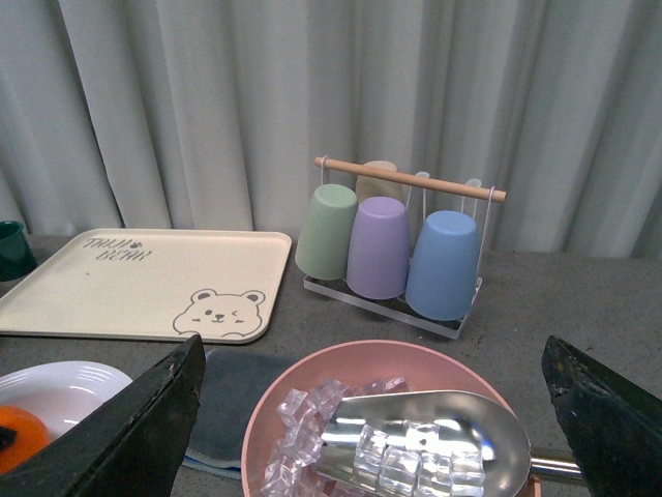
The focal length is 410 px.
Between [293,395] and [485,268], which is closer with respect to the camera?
[293,395]

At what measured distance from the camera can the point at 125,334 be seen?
20.25 inches

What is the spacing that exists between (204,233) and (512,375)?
0.54m

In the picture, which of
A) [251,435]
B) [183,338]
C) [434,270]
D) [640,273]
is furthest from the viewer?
[640,273]

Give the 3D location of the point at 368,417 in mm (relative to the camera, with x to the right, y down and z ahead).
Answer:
(29, 127, 318)

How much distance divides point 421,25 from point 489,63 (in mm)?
112

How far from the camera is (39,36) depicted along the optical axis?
566mm

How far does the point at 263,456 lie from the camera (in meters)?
0.30

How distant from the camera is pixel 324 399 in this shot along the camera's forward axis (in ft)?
1.10

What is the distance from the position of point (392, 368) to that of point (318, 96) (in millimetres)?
398

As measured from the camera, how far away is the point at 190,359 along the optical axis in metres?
0.09

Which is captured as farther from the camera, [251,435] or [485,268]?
[485,268]

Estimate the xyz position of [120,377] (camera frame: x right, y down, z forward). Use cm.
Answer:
(-21.7, 12.8, 42.1)

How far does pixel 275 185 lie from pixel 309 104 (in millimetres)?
152

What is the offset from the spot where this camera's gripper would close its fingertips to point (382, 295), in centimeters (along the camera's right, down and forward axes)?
(5.3, 2.8, 39.2)

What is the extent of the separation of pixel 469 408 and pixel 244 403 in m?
0.23

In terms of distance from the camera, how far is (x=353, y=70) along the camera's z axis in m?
0.60

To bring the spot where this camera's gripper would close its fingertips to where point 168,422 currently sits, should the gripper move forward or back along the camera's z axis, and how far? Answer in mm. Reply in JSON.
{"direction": "back", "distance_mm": 19}

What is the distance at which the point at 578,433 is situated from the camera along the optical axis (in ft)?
0.28

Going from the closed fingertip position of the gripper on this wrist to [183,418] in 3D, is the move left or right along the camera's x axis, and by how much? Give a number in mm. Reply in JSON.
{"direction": "left", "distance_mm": 40}

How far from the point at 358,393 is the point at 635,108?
58.3 cm

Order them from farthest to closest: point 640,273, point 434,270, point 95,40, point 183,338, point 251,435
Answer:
point 640,273
point 95,40
point 183,338
point 434,270
point 251,435

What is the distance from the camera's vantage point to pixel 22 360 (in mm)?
491

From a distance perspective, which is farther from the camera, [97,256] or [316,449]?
[97,256]

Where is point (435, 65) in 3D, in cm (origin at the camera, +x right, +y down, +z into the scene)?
(15.1, -27.2, 59.3)

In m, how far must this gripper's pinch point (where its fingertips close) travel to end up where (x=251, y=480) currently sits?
0.22

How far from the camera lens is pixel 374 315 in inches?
21.77
